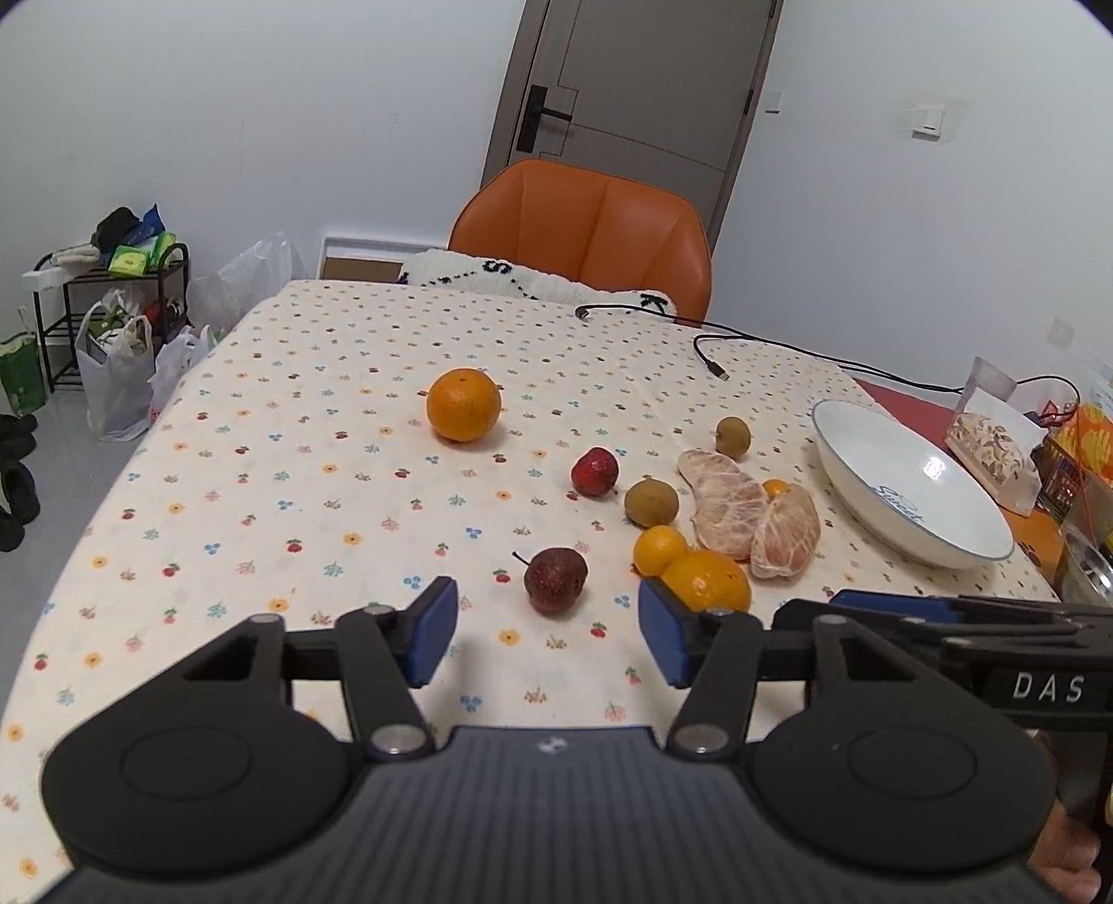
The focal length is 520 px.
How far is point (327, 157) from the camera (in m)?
1.326
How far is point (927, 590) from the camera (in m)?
0.270
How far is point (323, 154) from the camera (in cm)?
131.2
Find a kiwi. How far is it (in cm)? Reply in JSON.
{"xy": [651, 500], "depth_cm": 25.4}
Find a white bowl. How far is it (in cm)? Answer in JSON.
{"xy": [902, 487], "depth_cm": 37.3}
